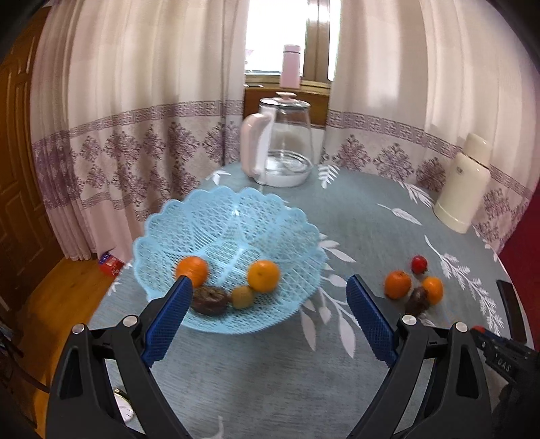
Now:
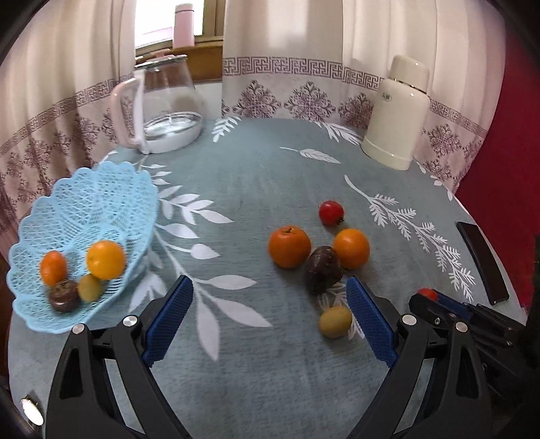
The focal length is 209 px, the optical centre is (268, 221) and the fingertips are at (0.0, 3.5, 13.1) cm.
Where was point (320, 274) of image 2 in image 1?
[419, 304]
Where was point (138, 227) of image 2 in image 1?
[284, 252]
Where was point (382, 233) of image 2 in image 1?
[448, 283]
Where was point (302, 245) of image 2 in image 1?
[408, 284]
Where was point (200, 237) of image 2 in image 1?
[334, 270]
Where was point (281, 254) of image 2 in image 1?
[396, 289]
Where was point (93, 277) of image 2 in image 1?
[252, 289]
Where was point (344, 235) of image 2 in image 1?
[429, 280]
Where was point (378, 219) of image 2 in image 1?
[445, 272]
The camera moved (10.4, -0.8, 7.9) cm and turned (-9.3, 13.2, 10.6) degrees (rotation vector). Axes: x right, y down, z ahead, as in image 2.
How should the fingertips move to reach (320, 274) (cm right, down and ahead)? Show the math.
Match in image 1: (419, 304)
Lens distortion: too large to triangulate
Estimated depth ~ 15.3 cm
Right of the camera ~ 4.0 cm
Down from the camera ~ 4.1 cm
Offset = (right, down, depth) - fingertips = (4.0, 4.1, 15.3) - (0.0, 3.5, 13.1) = (4.0, 0.6, 2.2) cm
Between the fingers? no
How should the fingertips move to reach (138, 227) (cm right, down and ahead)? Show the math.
Match in image 1: (284, 252)
Lens distortion: too large to triangulate
Estimated depth ~ 19.5 cm
Right of the camera ~ -14.1 cm
Down from the camera ~ 0.6 cm
Offset = (right, down, depth) - fingertips = (-14.1, 0.6, 19.5) - (0.0, 3.5, 13.1) = (-14.1, -2.9, 6.4) cm
Between the fingers? no
